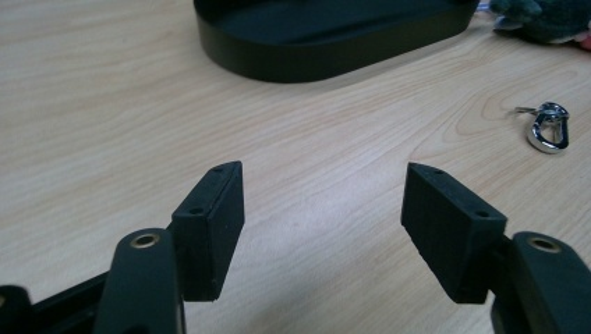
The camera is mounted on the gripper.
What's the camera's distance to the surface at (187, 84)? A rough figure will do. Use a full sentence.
From where the picture was taken, the surface at (187, 84) is about 9 inches away.

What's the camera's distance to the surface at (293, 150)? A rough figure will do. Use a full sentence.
From where the picture was taken, the surface at (293, 150) is about 7 inches away.

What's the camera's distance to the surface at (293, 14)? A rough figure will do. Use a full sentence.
From where the picture was taken, the surface at (293, 14) is about 12 inches away.

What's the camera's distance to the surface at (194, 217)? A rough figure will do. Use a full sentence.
From where the picture was taken, the surface at (194, 217) is about 3 inches away.

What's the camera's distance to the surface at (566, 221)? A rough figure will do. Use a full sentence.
From where the picture was taken, the surface at (566, 221) is about 6 inches away.

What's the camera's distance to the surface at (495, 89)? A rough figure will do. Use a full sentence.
From where the picture was taken, the surface at (495, 89) is about 9 inches away.

